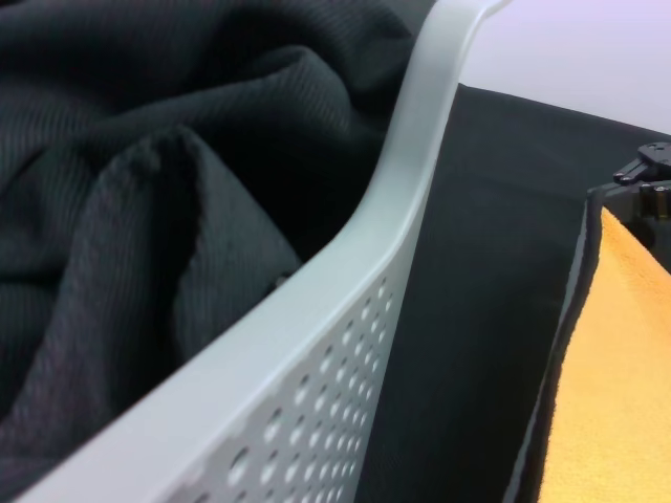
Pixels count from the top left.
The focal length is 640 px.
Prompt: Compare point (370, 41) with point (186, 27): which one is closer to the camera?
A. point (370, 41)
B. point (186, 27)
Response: B. point (186, 27)

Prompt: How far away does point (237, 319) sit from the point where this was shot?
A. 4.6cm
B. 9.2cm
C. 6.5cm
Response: B. 9.2cm

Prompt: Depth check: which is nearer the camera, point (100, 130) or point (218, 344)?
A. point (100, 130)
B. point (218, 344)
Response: B. point (218, 344)

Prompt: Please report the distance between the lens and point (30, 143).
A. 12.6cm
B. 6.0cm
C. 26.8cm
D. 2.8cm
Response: A. 12.6cm

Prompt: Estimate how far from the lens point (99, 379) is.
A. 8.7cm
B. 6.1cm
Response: A. 8.7cm

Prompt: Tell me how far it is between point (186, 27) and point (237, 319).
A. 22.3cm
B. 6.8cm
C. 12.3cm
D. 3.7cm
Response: B. 6.8cm

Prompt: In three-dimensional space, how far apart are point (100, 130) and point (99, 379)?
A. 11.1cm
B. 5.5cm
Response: B. 5.5cm

